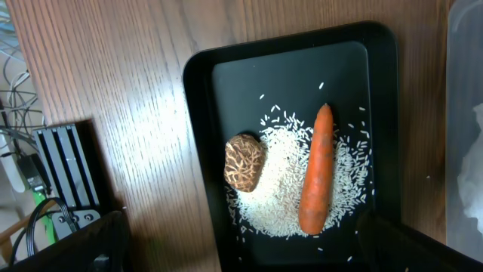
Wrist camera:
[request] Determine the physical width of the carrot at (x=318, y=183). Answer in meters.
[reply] around 0.025 m
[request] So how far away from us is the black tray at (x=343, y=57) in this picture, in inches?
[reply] around 9.3 in
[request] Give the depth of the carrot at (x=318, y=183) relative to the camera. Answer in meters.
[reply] around 0.247 m
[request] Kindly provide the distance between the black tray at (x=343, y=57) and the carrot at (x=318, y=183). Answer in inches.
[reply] around 5.0 in
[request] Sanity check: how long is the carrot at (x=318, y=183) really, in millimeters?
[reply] around 134 mm
